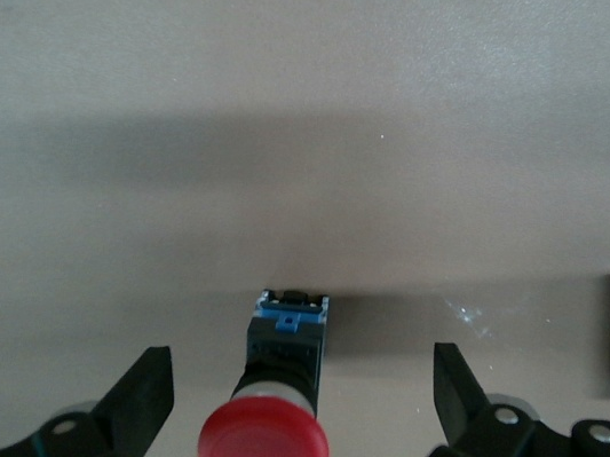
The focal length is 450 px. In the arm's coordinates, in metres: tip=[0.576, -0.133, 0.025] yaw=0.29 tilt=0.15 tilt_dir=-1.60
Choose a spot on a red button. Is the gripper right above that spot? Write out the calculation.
Red button: at (263, 431)
Where the gripper would land: (305, 354)
Offset right in the image: about -0.007 m
Offset up in the image: about 0.005 m, ignoring height (the point only appears below the landing spot because of the viewpoint)
Image right, in the arm's axes = (cos(yaw), sin(yaw)) = (cos(0.29), sin(0.29)) = (0.958, 0.286)
Image up, in the arm's axes = (-sin(yaw), cos(yaw)) = (-0.286, 0.958)
Move = offset right * image right + offset up * image up = -0.007 * (0.958, 0.286) + 0.005 * (-0.286, 0.958) = (-0.008, 0.003) m
Target = tip + move = (0.576, -0.133) + (-0.008, 0.003) = (0.568, -0.130) m
Distance to move = sqrt((-0.008)^2 + 0.003^2) = 0.009 m
Lined up (within 0.02 m)? 0.009 < 0.02, so yes
